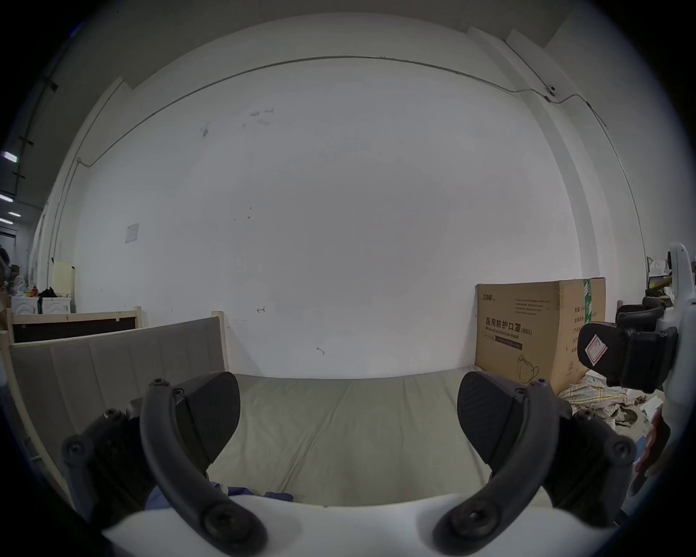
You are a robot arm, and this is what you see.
How far do you reckon the point at <303, 231> is from the point at <495, 253>?
A: 17.8 inches B: 46.9 inches C: 28.9 inches D: 76.0 inches
Answer: B
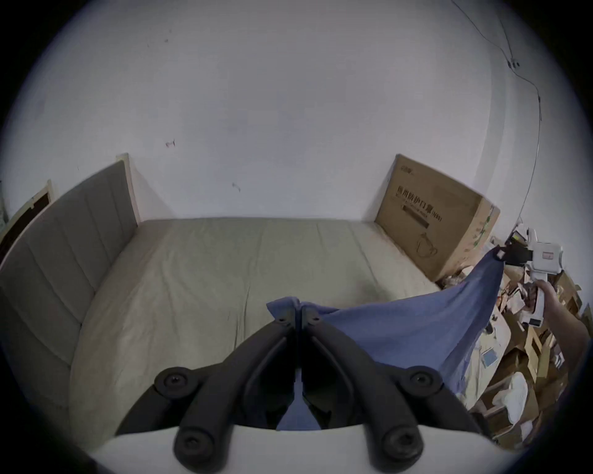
How far do you reckon the point at <379, 179> is from the point at <313, 93>?
A: 12.3 inches B: 25.5 inches
Answer: B
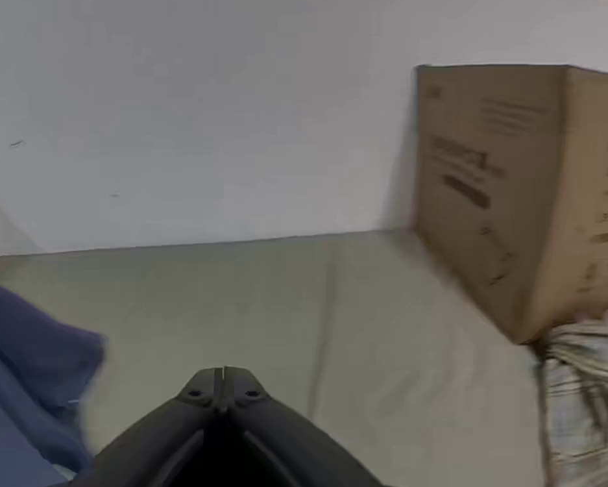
How far do you reckon the point at <167, 223> is from the point at <430, 315>?
A: 112.6 inches B: 214.9 inches C: 59.0 inches D: 30.9 inches
Answer: D
